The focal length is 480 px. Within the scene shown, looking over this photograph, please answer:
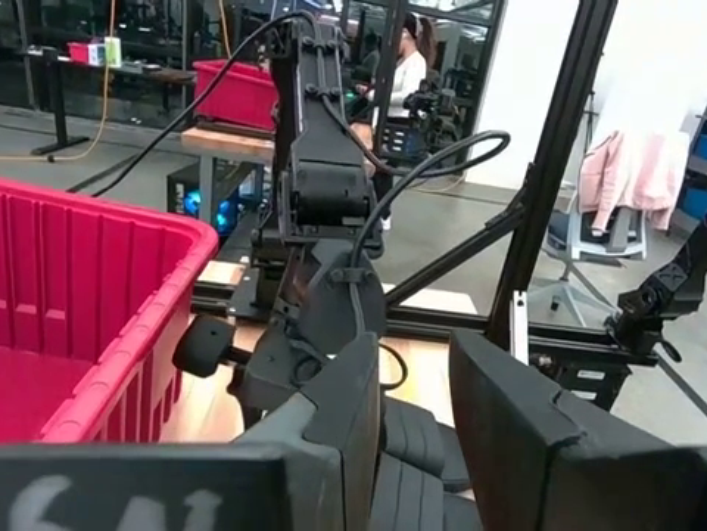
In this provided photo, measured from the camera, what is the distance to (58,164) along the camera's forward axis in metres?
4.016

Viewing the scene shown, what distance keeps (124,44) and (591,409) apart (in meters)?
5.352

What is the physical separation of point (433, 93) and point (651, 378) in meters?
1.930

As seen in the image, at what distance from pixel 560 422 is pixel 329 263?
28.6 cm

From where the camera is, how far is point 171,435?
0.522 meters

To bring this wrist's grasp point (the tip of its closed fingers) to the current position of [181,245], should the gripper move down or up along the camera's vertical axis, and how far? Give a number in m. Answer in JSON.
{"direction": "up", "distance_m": 0.042}

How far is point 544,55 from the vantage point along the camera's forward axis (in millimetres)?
4590

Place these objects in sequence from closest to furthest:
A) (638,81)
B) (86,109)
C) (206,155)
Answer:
(206,155)
(638,81)
(86,109)

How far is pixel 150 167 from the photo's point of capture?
444.3cm

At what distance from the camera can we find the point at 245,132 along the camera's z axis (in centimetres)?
214.3

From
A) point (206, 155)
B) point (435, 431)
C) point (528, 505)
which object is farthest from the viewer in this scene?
point (206, 155)

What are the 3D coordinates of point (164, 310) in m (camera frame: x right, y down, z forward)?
(-0.146, 0.035, 0.374)

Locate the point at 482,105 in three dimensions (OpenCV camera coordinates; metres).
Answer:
(1.321, -1.633, 4.830)

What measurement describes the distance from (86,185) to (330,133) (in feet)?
12.755

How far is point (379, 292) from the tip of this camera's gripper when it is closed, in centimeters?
23.6

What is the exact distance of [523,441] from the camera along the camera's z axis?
63 millimetres

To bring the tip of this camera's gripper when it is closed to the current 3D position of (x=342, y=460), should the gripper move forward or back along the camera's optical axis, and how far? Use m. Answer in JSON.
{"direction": "back", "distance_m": 0.054}

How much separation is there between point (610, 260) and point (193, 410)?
2845mm

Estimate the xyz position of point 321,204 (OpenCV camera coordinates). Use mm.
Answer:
(-25, -48, 382)

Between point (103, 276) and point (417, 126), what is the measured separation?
6.629 feet

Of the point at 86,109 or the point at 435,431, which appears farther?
the point at 86,109

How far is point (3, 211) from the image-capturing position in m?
0.528

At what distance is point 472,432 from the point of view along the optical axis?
8.5cm

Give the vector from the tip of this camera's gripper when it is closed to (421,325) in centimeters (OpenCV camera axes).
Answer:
(10.0, 8.0, 68.4)

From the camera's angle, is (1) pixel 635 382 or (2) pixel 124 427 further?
(1) pixel 635 382

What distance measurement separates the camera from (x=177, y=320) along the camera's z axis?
46.5cm

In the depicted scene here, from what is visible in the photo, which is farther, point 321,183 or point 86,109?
point 86,109
